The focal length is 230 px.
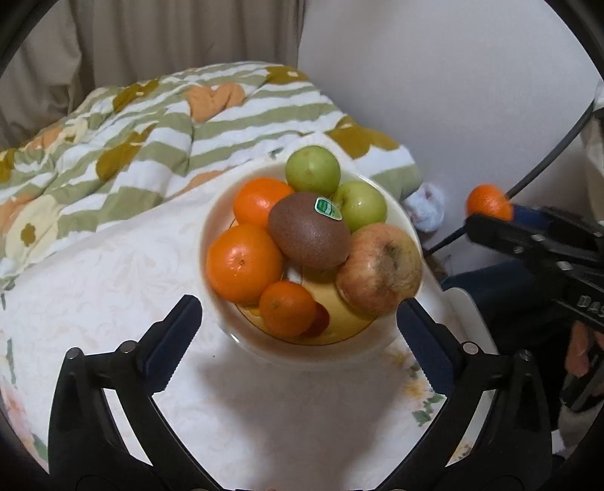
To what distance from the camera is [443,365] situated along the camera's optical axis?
6.2cm

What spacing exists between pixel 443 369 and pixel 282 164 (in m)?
0.222

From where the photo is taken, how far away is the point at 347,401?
153mm

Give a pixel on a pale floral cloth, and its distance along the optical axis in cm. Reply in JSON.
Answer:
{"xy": [113, 283], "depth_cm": 17.1}

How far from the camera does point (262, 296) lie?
0.148 metres

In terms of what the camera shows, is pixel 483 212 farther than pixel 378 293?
No

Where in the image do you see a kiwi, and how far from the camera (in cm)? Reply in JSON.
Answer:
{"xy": [310, 230], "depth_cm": 14.4}

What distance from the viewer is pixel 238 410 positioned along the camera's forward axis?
0.455ft

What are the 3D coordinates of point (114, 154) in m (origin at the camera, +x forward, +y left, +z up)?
(0.446, 0.498, 0.204)

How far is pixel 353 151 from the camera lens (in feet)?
1.513

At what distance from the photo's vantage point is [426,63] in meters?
0.489

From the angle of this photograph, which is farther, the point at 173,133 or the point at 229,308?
the point at 173,133

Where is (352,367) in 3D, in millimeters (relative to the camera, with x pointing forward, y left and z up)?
(170, -44, -116)

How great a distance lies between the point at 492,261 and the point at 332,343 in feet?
2.179

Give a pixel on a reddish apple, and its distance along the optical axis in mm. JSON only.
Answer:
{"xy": [379, 268], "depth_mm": 147}

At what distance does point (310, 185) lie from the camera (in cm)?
19.8

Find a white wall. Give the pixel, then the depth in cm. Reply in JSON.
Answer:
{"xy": [433, 94], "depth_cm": 52.6}

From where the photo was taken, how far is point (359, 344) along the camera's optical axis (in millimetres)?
160

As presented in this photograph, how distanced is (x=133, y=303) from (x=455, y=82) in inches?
31.90

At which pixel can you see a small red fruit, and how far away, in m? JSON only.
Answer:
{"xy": [320, 321], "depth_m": 0.163}

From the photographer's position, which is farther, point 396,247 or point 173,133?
point 173,133

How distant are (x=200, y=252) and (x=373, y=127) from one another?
0.850m

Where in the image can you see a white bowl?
(207, 241)
